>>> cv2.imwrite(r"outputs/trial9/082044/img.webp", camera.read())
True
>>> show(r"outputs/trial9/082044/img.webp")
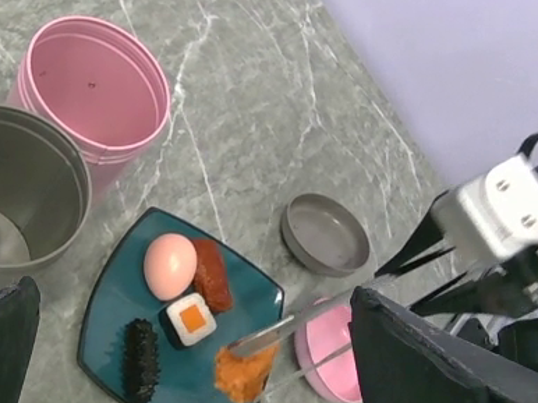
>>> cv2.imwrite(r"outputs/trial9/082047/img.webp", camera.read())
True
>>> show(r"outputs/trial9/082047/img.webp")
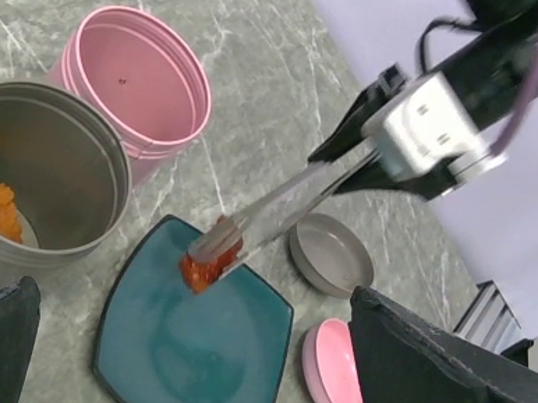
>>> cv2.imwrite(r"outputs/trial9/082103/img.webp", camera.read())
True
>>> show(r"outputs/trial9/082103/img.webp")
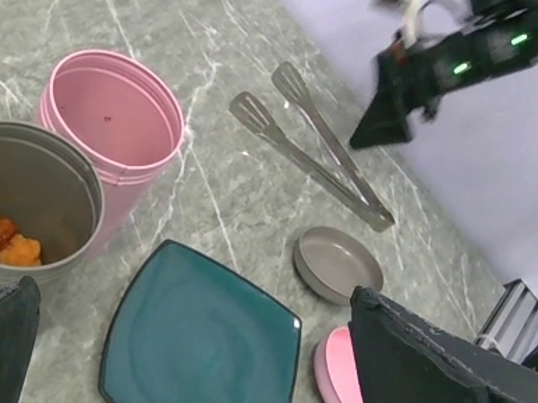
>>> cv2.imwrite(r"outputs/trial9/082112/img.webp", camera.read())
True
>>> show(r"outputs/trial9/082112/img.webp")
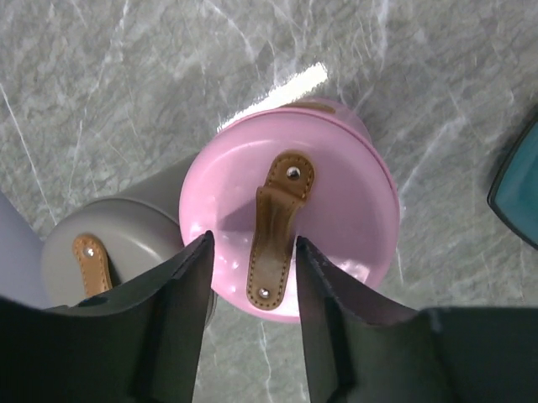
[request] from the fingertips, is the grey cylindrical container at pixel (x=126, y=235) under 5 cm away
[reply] Nope
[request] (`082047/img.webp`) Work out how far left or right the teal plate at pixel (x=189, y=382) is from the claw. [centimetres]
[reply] Maybe 1.7 cm to the left.
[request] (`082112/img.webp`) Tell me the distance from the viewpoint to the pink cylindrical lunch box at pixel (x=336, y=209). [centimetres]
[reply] Looks like 14.3 cm.
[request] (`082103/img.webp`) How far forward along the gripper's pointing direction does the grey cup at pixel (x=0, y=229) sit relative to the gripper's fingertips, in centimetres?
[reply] 18.1 cm more.
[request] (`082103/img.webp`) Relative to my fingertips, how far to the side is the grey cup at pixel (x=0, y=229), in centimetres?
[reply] For the grey cup at pixel (x=0, y=229): 15.9 cm to the left.
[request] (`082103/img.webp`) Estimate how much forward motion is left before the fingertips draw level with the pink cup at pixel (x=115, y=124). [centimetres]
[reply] It's 29.5 cm.
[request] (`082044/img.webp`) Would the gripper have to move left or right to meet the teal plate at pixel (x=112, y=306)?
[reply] Left, as far as I can tell.
